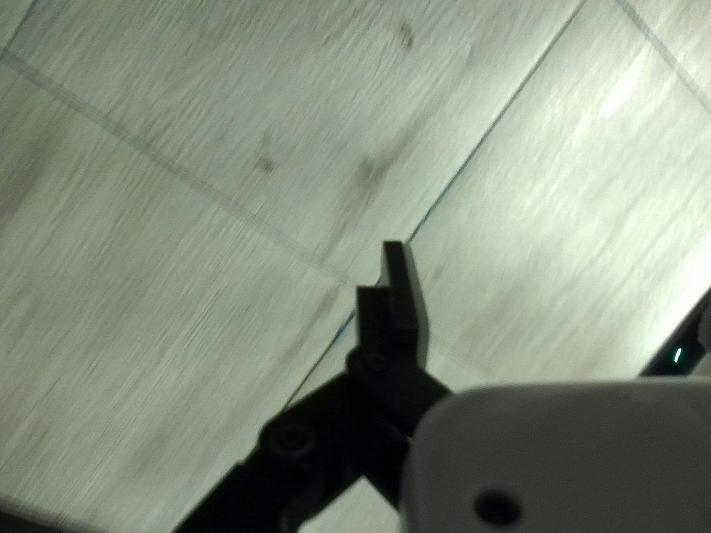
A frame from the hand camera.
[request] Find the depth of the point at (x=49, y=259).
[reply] 15.1 inches.
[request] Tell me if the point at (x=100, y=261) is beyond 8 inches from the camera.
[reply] Yes.
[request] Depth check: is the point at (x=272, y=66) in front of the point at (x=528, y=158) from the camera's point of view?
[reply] Yes.
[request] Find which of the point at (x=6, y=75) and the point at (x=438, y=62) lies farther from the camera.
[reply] The point at (x=438, y=62).
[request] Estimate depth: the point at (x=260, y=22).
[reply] 14.7 inches.
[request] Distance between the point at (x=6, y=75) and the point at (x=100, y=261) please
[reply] 5.4 inches.
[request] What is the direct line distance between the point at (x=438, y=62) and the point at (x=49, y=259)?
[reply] 12.9 inches.
